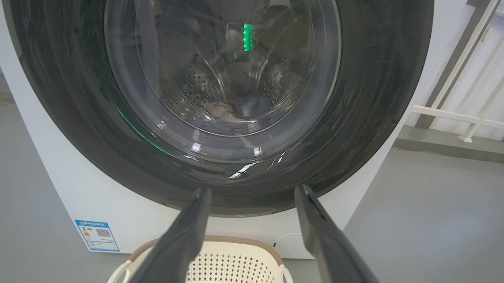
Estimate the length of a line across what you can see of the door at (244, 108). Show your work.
Real span ≈ 43.3 cm
Endpoints: (44, 108), (406, 108)
Span in pixels = 406 - 44 = 362 px
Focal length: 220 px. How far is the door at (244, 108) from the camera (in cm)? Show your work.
Depth = focal length * real span / span in pixels = 220 * 43.3 / 362 = 26.3 cm
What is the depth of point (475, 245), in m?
0.644
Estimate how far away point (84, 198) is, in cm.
35.2
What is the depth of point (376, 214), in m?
0.707
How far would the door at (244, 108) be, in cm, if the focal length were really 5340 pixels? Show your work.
Depth = focal length * real span / span in pixels = 5340 * 43.3 / 362 = 638.7 cm
